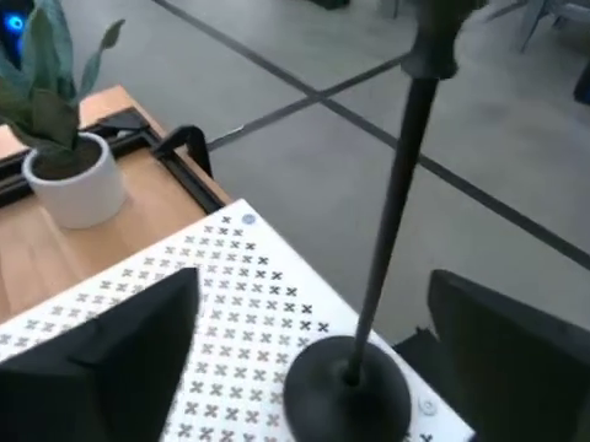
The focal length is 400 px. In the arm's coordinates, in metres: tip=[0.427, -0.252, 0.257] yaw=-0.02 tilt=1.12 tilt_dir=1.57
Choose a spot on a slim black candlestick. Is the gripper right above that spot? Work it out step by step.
Slim black candlestick: pixel (347, 397)
Going straight down, the gripper lands at: (309, 426)
Error right in the image ~ 0.019 m
Error up in the image ~ 0.011 m
Image right, in the arm's axes = (cos(yaw), sin(yaw)) = (cos(-0.02), sin(-0.02)) = (1.000, -0.020)
Image up, in the arm's axes = (-sin(yaw), cos(yaw)) = (0.020, 1.000)
Move = error right * image right + error up * image up = 0.019 * (1.000, -0.020) + 0.011 * (0.020, 1.000) = (0.019, 0.011) m
Target = tip + move = (0.427, -0.252) + (0.019, 0.011) = (0.446, -0.241) m
Distance to move = sqrt(0.019**2 + 0.011**2) = 0.022 m
Lined up (within 0.02 m)? 0.022 >= 0.02, so no
